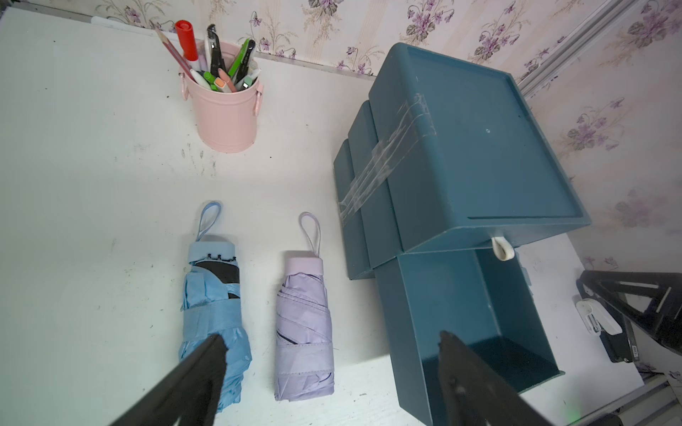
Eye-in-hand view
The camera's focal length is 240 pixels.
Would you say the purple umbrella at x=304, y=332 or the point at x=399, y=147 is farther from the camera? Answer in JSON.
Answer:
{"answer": "purple umbrella at x=304, y=332"}
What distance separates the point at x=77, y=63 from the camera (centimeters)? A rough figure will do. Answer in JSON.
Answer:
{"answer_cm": 38}
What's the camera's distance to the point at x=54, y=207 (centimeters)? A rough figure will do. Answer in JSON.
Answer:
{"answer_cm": 30}
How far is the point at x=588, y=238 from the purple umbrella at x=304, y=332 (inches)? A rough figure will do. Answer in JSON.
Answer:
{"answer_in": 32}
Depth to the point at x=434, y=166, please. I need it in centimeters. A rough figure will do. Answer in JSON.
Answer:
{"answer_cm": 21}
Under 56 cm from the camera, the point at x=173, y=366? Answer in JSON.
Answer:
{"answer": true}
